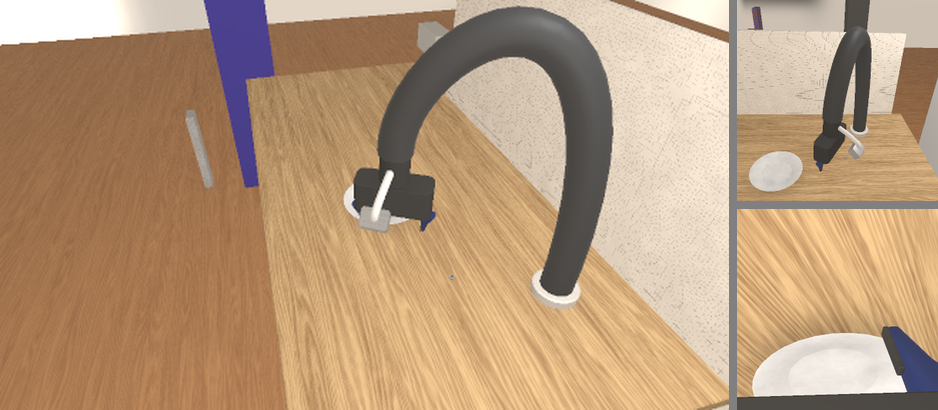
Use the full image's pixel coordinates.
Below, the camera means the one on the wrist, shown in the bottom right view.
**Looking at this photo, would you say the plate located at (828, 367) is nearer to the camera than pixel (817, 246)? True or false?**
False

**What distance is pixel (825, 312) from the camera at?**
About 261 mm from the camera.

**In this image, which is closer: pixel (820, 389) or pixel (819, 221)?**
Pixel (819, 221), I think.

